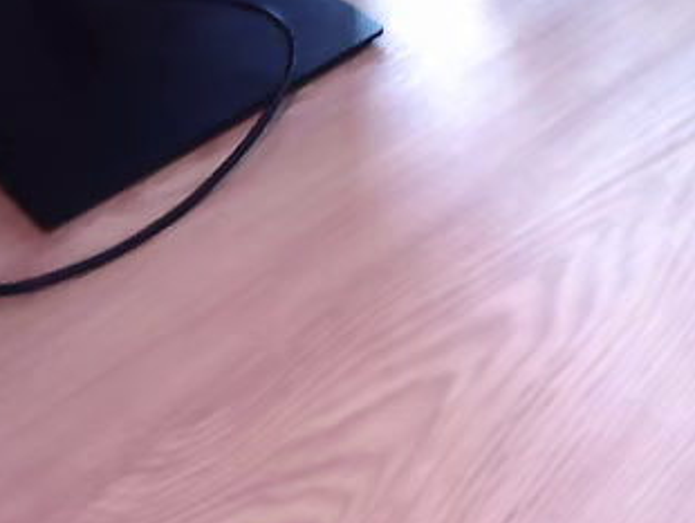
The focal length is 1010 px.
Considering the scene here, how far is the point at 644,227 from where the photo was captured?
38.7cm

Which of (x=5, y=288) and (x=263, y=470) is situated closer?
(x=263, y=470)

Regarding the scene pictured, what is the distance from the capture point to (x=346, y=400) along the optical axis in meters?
0.344

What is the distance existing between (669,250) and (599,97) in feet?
0.307

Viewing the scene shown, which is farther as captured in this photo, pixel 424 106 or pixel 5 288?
pixel 424 106

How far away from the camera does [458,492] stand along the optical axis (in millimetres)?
314

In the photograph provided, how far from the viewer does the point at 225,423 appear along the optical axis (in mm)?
342

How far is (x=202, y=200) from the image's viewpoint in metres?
0.421

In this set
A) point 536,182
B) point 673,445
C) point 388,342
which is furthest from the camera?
point 536,182

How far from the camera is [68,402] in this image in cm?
35.5

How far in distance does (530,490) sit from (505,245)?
10.9 cm

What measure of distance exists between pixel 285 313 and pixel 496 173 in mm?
108

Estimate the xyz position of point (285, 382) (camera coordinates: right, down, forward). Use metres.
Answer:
(-0.022, 0.042, 0.352)

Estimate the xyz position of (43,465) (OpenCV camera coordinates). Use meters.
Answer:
(-0.101, 0.068, 0.338)

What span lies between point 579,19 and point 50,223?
255 mm

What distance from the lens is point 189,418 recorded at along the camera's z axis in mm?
345

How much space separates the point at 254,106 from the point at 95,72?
7.7 centimetres

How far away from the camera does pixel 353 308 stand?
1.225ft

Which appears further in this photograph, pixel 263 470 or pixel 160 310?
pixel 160 310

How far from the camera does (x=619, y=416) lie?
1.078 feet

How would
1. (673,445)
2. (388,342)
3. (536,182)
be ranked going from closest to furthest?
(673,445)
(388,342)
(536,182)

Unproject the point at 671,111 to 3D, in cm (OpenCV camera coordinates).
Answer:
(13.6, -6.3, 43.2)

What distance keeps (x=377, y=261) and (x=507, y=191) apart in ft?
0.206
